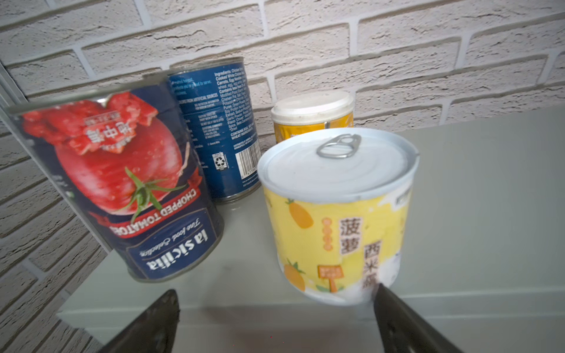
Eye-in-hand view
- How far does the TCP still need to travel forward to reach the level of the blue-labelled can at (210,88) (centimetres)? Roughly is fine. Just the number.
= 10
- Homework: in the wrist camera image, how far above or below the gripper axis is the blue-labelled can at (210,88) (centimetres)? Roughly is fine. Just the number. Use signs: + is down.
= -8
- In which direction and by how much should the end effector translate sideways to align with the blue-labelled can at (210,88) (centimetres)? Roughly is fine. Just the number. Count right as positive.
= -5
